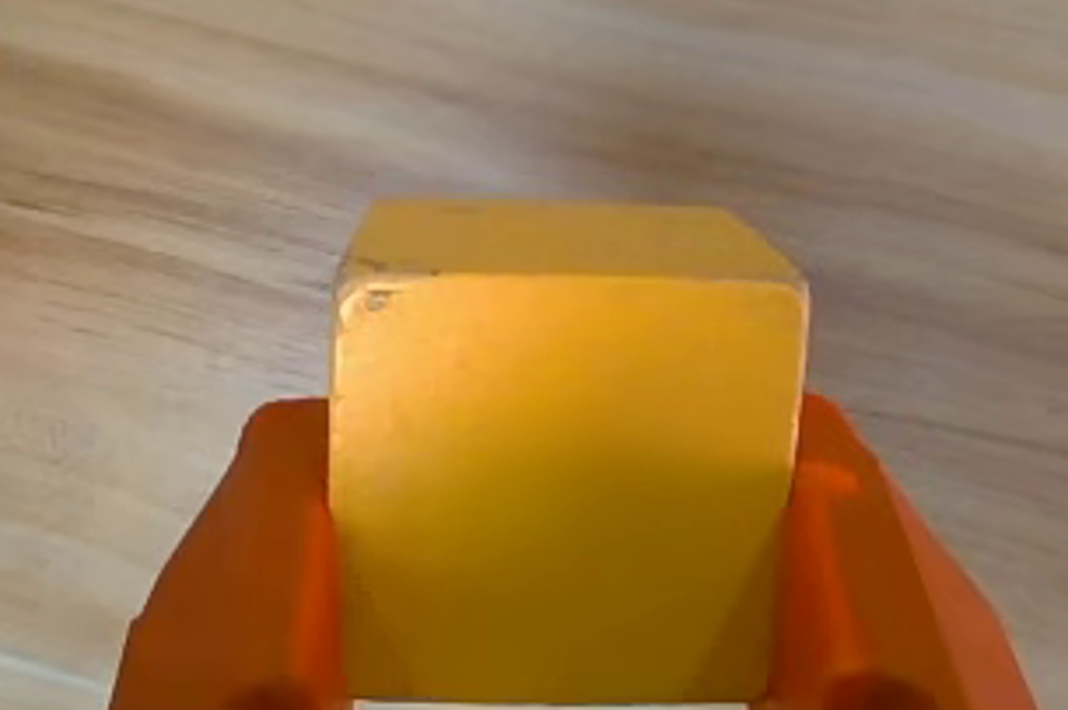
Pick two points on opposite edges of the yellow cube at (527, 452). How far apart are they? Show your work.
Real size ≈ 4.1 cm
Endpoints: (329, 446), (788, 461)
Apparent size = √((788 − 329)² + (461 − 446)²) = 459 px
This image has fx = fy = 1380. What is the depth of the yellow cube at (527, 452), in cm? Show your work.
Distance from the camera = focal length × real size ÷ apparent size = 1380 × 4.1 ÷ 459 = 12.3 cm
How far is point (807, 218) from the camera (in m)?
0.26
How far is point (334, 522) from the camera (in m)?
0.12
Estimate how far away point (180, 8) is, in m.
0.27
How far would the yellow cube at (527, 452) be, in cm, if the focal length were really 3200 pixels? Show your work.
Distance from the camera = focal length × real size ÷ apparent size = 3200 × 4.1 ÷ 459 = 28.6 cm
